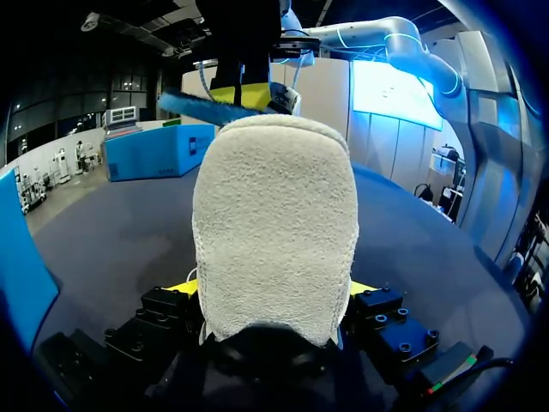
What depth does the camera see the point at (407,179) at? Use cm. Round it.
Its depth is about 210 cm.

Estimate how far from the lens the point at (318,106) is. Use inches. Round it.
Somewhere near 74 in.

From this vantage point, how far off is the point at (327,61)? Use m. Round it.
It's about 1.58 m away.

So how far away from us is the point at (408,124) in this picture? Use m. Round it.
The depth is 1.76 m.

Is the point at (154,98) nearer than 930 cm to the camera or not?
Yep

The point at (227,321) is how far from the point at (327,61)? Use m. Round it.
They're about 2.50 m apart.

